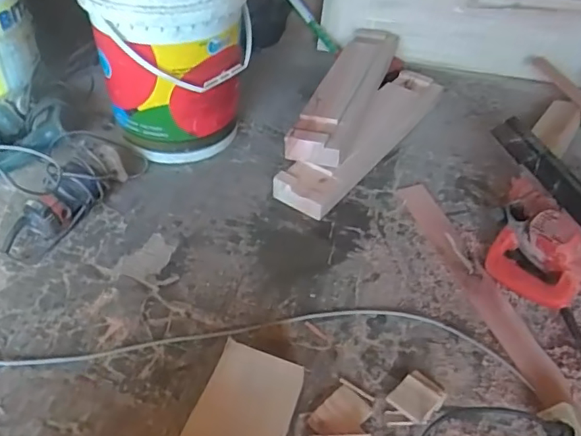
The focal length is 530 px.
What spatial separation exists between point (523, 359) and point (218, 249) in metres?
0.525

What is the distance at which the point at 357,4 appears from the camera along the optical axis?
140.8 cm

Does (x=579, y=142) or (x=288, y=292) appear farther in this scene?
(x=579, y=142)

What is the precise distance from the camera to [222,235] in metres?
0.985

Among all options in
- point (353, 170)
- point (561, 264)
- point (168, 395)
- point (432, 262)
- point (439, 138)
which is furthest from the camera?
point (439, 138)

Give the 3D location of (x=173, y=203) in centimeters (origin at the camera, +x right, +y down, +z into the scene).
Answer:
(-23.1, -2.9, 104.5)

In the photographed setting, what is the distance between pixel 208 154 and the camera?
115.4 cm

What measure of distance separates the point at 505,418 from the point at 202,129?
73.8 cm

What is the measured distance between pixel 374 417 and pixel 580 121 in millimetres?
879

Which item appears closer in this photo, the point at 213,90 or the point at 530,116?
the point at 213,90

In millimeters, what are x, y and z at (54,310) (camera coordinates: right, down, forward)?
(-387, 152, 863)

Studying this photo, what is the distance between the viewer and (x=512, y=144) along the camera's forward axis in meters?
1.041

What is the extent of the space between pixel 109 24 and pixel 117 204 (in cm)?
33.1

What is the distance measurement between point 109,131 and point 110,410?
0.660m

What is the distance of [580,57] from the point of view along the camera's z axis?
4.398 feet

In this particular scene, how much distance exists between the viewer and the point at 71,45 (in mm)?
1325

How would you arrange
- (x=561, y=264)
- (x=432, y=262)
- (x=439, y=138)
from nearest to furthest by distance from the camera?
1. (x=561, y=264)
2. (x=432, y=262)
3. (x=439, y=138)

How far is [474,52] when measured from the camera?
1.409m

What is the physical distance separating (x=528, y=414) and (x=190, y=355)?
0.493m

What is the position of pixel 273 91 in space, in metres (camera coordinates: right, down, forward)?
(-0.043, -0.319, 1.346)

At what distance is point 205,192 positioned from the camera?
1.075 meters

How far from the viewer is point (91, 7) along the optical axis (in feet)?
2.993

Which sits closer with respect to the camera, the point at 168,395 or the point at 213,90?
the point at 168,395
